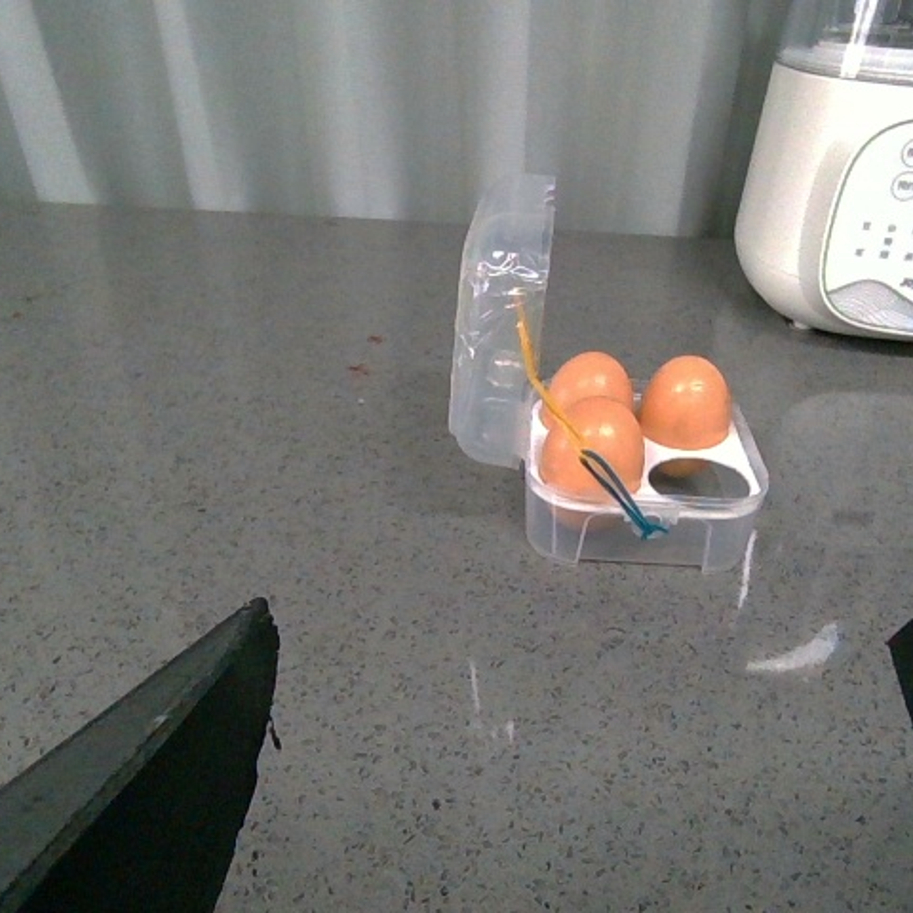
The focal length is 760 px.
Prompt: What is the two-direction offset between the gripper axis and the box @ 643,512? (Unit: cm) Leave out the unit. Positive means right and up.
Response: (4.0, -9.1)

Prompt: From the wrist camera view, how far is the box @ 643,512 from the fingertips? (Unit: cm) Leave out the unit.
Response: 19.5

